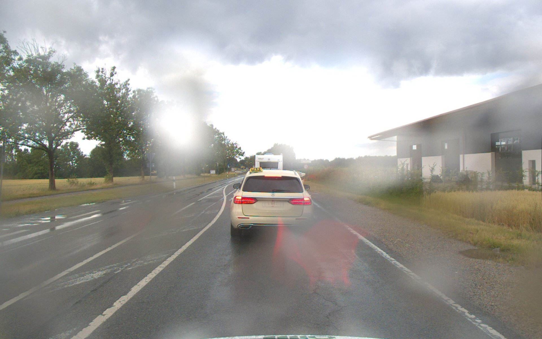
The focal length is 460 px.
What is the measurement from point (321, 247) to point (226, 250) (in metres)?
1.86

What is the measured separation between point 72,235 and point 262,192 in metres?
5.00

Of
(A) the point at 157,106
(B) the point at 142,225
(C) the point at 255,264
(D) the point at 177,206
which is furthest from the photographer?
(A) the point at 157,106

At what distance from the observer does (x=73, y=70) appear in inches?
1524

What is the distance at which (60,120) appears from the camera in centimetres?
3555

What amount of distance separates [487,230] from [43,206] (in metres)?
20.6

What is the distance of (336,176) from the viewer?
170 ft

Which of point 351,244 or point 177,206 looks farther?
point 177,206

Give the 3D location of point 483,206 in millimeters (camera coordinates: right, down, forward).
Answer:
(7319, 1344, 15990)

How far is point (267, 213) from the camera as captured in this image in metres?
9.20

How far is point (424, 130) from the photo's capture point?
6944 centimetres

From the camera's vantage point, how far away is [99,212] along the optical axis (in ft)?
56.9

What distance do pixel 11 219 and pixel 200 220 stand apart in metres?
8.53

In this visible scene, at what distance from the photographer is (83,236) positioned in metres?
10.4

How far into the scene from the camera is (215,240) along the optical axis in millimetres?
9496

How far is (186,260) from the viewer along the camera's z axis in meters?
7.54

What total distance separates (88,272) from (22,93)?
36771 mm

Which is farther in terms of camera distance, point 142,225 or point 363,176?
point 363,176

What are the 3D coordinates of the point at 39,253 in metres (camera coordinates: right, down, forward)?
(-4.28, 1.50, 8.29)

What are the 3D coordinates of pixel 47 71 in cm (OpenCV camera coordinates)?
(-1820, -719, 3635)

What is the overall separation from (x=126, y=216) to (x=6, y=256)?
8.47 meters

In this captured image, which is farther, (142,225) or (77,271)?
(142,225)

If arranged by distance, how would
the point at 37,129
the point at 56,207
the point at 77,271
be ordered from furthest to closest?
1. the point at 37,129
2. the point at 56,207
3. the point at 77,271
